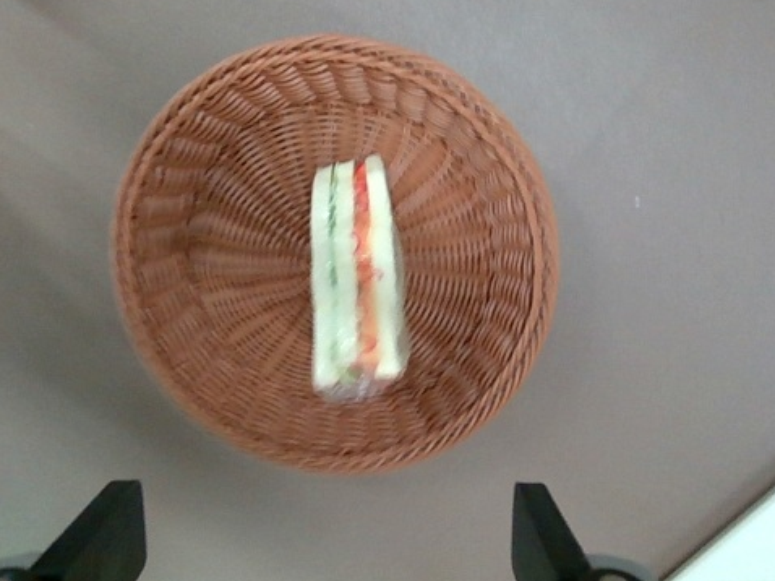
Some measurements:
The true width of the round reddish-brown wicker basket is 286 mm.
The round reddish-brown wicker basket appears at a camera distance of 454 mm.
